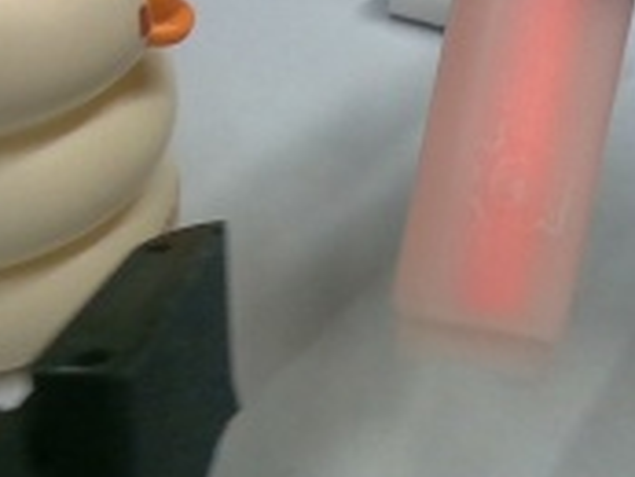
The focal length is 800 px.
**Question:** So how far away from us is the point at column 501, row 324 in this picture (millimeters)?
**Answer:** 116 mm from the camera.

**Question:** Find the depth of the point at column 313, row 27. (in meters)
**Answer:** Depth: 0.326 m.

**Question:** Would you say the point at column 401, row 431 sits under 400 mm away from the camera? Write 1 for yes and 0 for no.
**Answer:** 1

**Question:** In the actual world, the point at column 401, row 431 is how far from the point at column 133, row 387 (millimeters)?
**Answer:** Straight line: 132 mm.

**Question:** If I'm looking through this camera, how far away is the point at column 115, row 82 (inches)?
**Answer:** It's about 6.5 in away.

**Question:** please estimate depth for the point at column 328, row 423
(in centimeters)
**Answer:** That's 19.3 cm.

